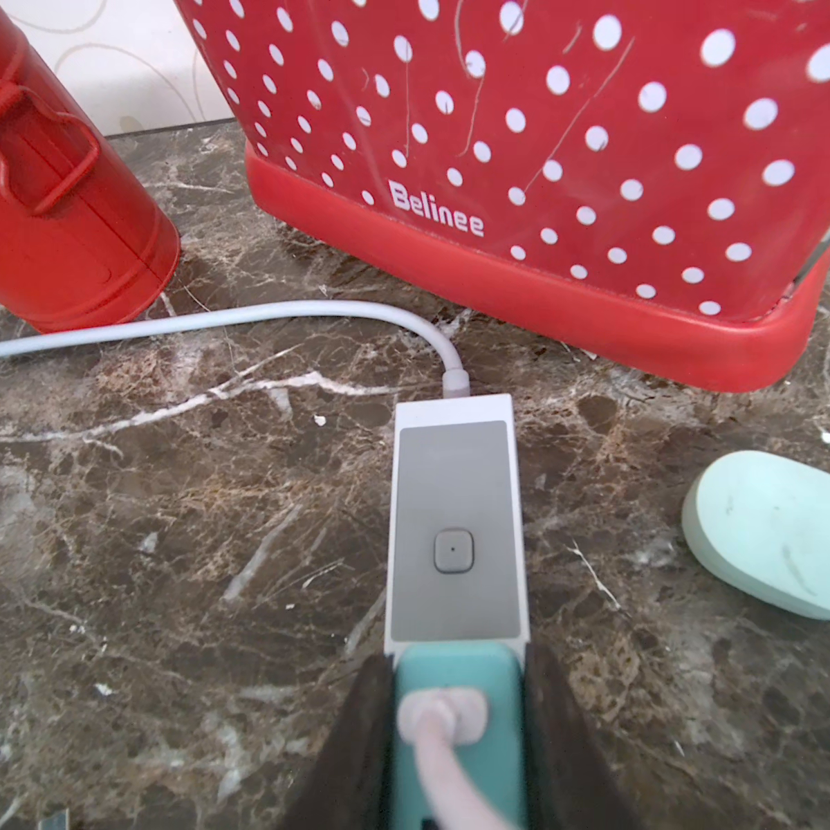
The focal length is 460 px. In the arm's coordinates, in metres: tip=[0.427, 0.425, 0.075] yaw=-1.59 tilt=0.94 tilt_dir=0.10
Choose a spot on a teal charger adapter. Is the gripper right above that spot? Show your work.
Teal charger adapter: at (456, 689)
Where the gripper would land: (462, 677)
Error right in the picture ≈ 0.002 m
Error up in the picture ≈ -0.001 m
Picture right, in the arm's axes = (cos(yaw), sin(yaw)) = (cos(-1.59), sin(-1.59)) = (-0.019, -1.000)
Picture up, in the arm's axes = (-sin(yaw), cos(yaw)) = (1.000, -0.019)
Move = error right × picture right + error up × picture up = 0.002 × (-0.019, -1.000) + (-0.001) × (1.000, -0.019) = (-0.001, -0.002) m
Goal = tip + move = (0.427, 0.425) + (-0.001, -0.002) = (0.426, 0.423) m
Distance to move = √((-0.001)² + (-0.002)²) = 0.002 m
Lined up (within 0.02 m)? 0.002 < 0.02, so yes
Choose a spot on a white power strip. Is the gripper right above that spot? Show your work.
White power strip: at (452, 503)
Where the gripper would land: (462, 677)
Error right in the picture ≈ -0.010 m
Error up in the picture ≈ 0.046 m
Picture right, in the arm's axes = (cos(yaw), sin(yaw)) = (cos(-1.59), sin(-1.59)) = (-0.019, -1.000)
Picture up, in the arm's axes = (-sin(yaw), cos(yaw)) = (1.000, -0.019)
Move = error right × picture right + error up × picture up = -0.010 × (-0.019, -1.000) + 0.046 × (1.000, -0.019) = (0.046, 0.009) m
Goal = tip + move = (0.427, 0.425) + (0.046, 0.009) = (0.473, 0.434) m
Distance to move = √(0.046² + 0.009²) = 0.047 m
Lined up (within 0.02 m)? 0.047 ≥ 0.02, so no
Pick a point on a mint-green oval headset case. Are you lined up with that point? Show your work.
Mint-green oval headset case: at (795, 534)
Where the gripper would land: (462, 677)
Error right in the picture ≈ 0.094 m
Error up in the picture ≈ 0.036 m
Picture right, in the arm's axes = (cos(yaw), sin(yaw)) = (cos(-1.59), sin(-1.59)) = (-0.019, -1.000)
Picture up, in the arm's axes = (-sin(yaw), cos(yaw)) = (1.000, -0.019)
Move = error right × picture right + error up × picture up = 0.094 × (-0.019, -1.000) + 0.036 × (1.000, -0.019) = (0.034, -0.095) m
Goal = tip + move = (0.427, 0.425) + (0.034, -0.095) = (0.461, 0.330) m
Distance to move = √(0.034² + (-0.095)²) = 0.101 m
Lined up (within 0.02 m)? 0.101 ≥ 0.02, so no
